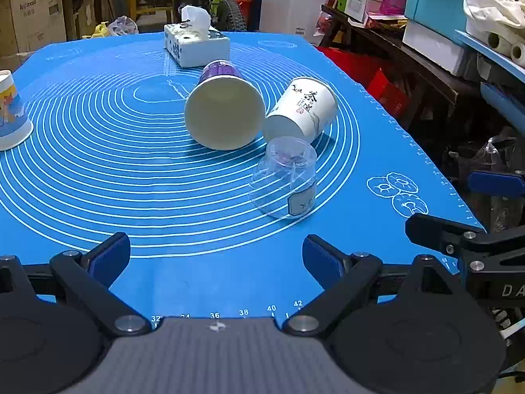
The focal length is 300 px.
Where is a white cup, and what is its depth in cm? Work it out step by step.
Pixel: (306, 107)
Edges: (278, 100), (321, 131)
Apparent size = √((321 − 278)² + (131 − 100)²) = 53 px
Physical size ≈ 5.5 cm
Depth = focal length × physical size ÷ apparent size = 300 × 5.5 ÷ 53 = 31.1 cm
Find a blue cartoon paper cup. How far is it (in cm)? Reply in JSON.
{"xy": [7, 124], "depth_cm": 28.7}
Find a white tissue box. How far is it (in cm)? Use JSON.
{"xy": [192, 51], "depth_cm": 46.7}
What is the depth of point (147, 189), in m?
0.264
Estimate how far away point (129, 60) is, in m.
0.514
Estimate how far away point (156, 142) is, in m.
0.319
